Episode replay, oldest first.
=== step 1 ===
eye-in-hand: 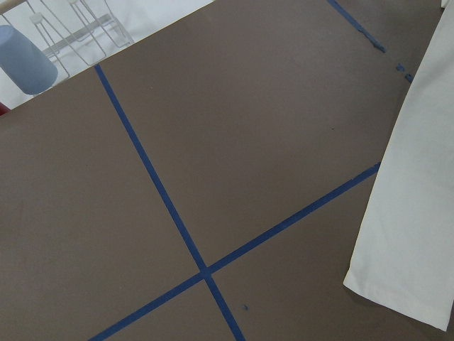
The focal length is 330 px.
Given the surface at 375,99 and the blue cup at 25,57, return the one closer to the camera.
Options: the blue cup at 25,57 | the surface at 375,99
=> the surface at 375,99
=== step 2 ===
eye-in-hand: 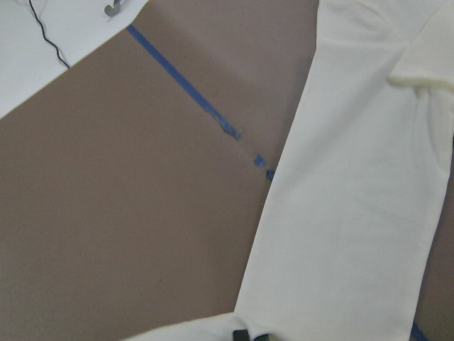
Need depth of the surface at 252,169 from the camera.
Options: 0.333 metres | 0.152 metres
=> 0.333 metres
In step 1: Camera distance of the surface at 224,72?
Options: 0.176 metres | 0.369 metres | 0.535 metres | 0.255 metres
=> 0.535 metres
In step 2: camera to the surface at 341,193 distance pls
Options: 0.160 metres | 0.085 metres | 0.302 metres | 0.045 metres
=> 0.302 metres
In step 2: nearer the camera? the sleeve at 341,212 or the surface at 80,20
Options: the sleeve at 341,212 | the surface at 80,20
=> the sleeve at 341,212
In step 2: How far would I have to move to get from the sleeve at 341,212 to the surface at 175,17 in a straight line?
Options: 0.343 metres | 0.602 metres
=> 0.343 metres
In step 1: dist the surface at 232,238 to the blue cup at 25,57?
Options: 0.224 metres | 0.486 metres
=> 0.486 metres
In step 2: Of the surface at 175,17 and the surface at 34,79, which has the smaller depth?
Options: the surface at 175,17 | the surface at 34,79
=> the surface at 175,17
